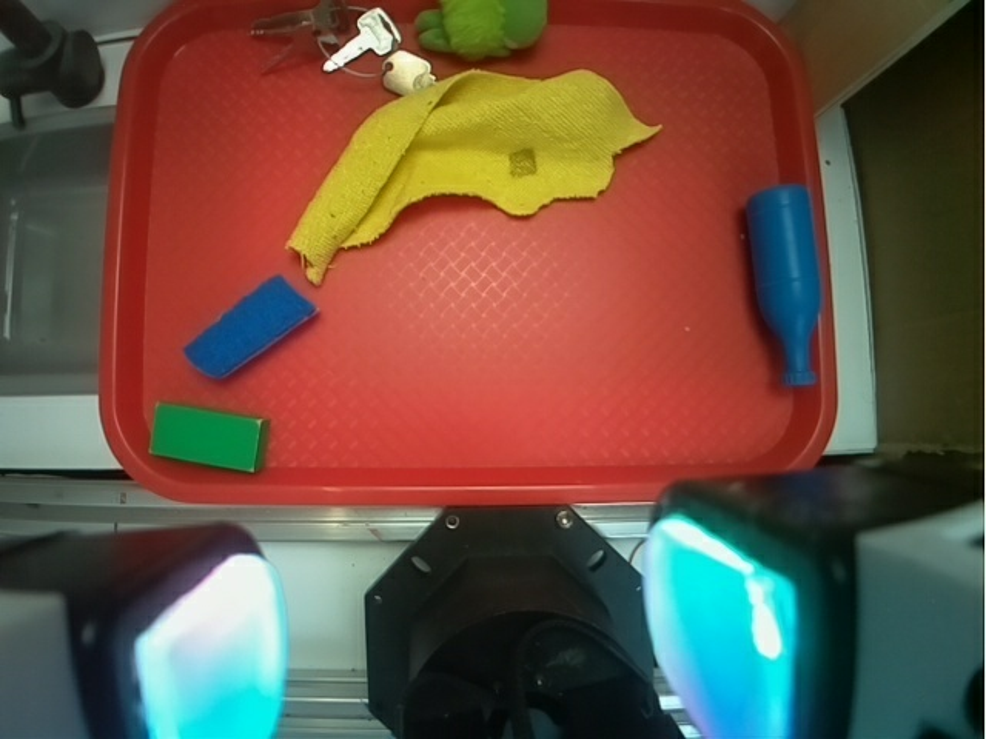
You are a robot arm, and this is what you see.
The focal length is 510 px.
### Guess the length of the blue bottle at column 786, row 277. Measure in inches. Say it as you would aloud.
Five inches

### Depth of the blue bottle at column 786, row 277 from the viewer? Measure in inches. Say it as you would aloud.
Twelve inches

